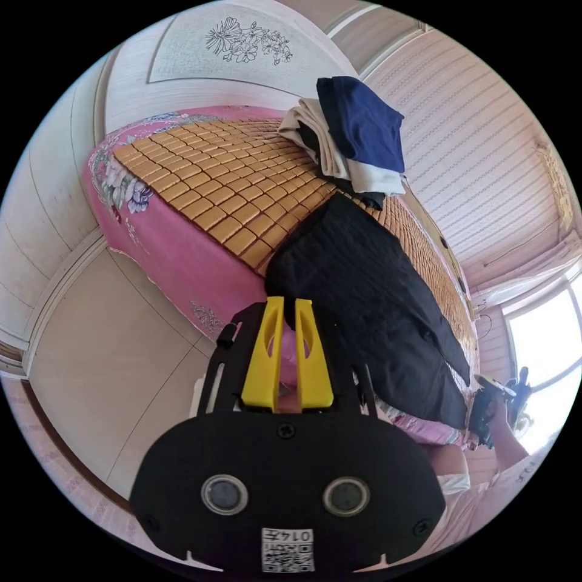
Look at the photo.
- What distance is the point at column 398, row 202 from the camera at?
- approx. 881 millimeters
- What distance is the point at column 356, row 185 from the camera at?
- approx. 405 millimeters
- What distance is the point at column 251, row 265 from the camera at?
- approx. 241 millimeters
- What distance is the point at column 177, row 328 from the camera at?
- approx. 712 millimeters
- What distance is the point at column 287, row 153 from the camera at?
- approx. 427 millimeters
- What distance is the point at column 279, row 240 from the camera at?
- approx. 282 millimeters
